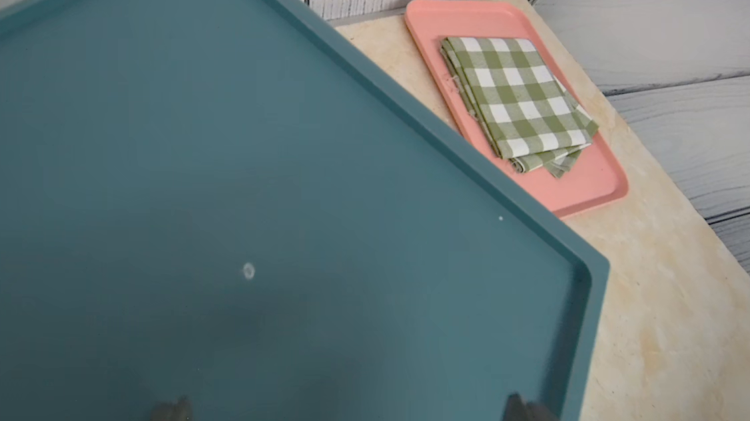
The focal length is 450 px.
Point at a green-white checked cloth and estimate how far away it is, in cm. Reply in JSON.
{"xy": [540, 130], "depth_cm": 52.7}
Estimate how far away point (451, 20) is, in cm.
58.1
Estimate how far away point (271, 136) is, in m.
0.157
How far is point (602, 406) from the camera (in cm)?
40.6
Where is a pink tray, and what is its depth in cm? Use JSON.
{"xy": [593, 185], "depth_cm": 53.7}
